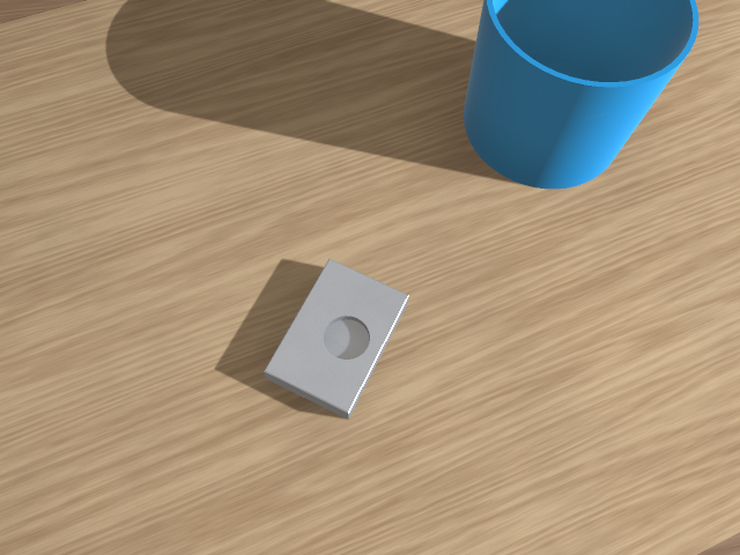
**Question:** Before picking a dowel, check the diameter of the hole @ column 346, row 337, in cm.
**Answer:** 2.0

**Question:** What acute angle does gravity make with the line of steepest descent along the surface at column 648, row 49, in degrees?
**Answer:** 3

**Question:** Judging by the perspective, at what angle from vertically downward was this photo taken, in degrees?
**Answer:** 25

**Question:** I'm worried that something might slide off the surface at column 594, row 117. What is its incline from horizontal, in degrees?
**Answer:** 87

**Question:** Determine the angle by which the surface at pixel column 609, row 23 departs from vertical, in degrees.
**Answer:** 3

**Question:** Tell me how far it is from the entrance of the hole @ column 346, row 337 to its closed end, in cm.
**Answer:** 0.4

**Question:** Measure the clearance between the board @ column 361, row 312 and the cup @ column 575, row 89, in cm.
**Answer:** 8.7

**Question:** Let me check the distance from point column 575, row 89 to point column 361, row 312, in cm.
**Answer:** 12.9

